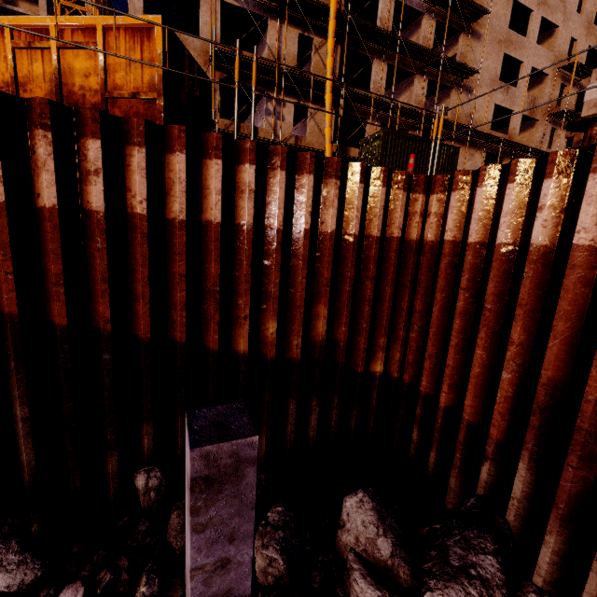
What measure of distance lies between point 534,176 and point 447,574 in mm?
5259

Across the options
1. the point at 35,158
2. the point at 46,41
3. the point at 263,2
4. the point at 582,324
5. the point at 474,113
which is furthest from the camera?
the point at 474,113

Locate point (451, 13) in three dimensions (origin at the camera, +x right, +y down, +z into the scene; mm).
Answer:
(11904, -22107, 23156)

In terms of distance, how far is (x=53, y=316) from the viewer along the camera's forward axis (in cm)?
400

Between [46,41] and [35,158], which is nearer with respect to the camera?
[35,158]

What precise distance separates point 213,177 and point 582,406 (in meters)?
5.82

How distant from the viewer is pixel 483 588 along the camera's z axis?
311 centimetres

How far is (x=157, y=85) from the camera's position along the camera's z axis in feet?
15.1

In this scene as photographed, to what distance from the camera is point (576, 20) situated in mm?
28594

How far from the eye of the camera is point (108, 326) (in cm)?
423

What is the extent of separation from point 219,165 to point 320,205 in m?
1.81

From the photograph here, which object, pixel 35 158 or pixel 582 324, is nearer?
pixel 35 158

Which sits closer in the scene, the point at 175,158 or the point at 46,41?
the point at 175,158

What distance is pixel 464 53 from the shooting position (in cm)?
2434

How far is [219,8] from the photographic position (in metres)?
17.2

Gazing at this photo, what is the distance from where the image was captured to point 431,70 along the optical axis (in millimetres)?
23203

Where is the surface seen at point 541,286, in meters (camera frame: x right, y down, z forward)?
(3.49, -0.17, 4.28)

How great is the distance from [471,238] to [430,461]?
4.42m

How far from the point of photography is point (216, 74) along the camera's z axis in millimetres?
17797

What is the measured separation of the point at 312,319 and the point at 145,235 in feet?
10.2

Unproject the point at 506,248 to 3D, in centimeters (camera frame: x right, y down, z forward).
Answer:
(325, -78, 467)

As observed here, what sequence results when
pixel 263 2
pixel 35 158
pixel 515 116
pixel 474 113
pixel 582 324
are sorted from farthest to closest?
pixel 515 116
pixel 474 113
pixel 263 2
pixel 582 324
pixel 35 158

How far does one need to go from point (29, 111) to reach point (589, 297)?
7.26 metres
